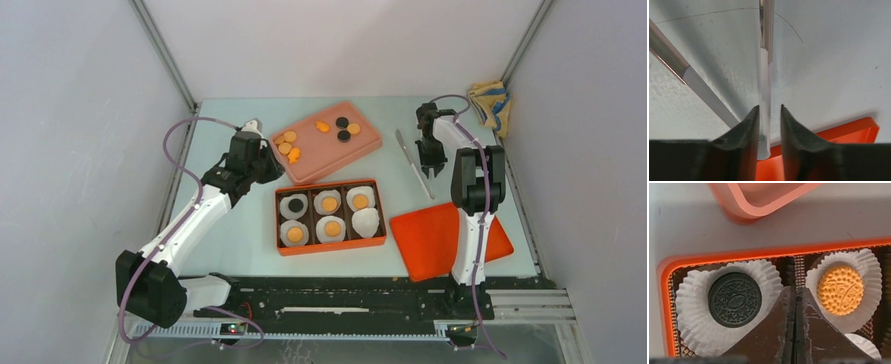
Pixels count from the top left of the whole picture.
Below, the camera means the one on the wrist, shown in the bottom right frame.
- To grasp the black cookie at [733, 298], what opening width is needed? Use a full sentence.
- For the black cookie at [733, 298], the width is 45 mm.
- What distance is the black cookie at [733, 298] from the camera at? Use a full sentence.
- Relative to the camera, the black cookie at [733, 298] sits at a depth of 296 mm.
